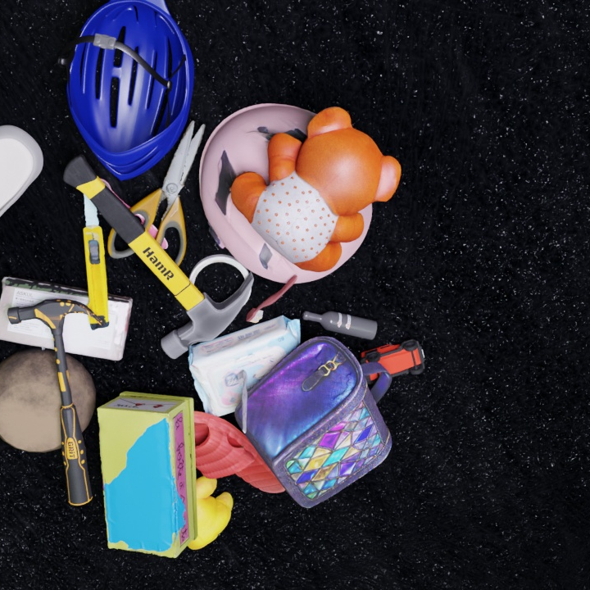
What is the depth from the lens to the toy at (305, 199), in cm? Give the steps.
Edges: (364, 133), (269, 245)
True span across the view ≈ 17.4 cm
Span in the image = √((364 − 269)² + (245 − 133)²) = 147 px
Focal length ≈ 750 px
Depth = focal length × true span ÷ span in the image = 750 × 17.4 ÷ 147 = 88.8 cm
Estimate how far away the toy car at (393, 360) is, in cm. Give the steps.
Edges: (363, 362), (423, 350)
True span across the view ≈ 9.5 cm
Span in the image = √((423 − 363)² + (362 − 350)²) = 61 px
Depth = focal length × true span ÷ span in the image = 750 × 9.5 ÷ 61 = 116.8 cm
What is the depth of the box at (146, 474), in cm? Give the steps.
Edges: (144, 392), (151, 553)
True span across the view ≈ 23.4 cm
Span in the image = √((151 − 144)² + (553 − 392)²) = 161 px
Depth = focal length × true span ÷ span in the image = 750 × 23.4 ÷ 161 = 109.0 cm
